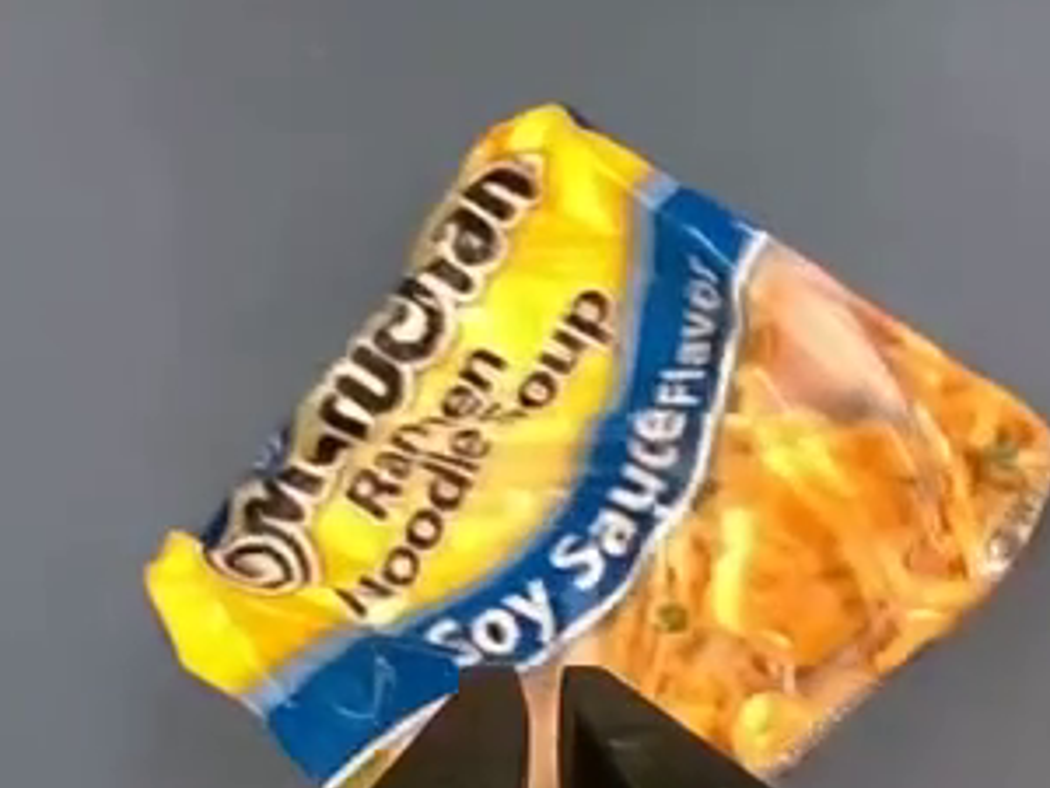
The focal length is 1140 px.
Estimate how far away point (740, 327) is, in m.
0.164
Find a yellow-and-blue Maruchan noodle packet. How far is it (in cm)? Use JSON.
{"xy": [635, 464], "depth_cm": 16.6}
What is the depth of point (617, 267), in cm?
17.1
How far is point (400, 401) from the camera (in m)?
0.180
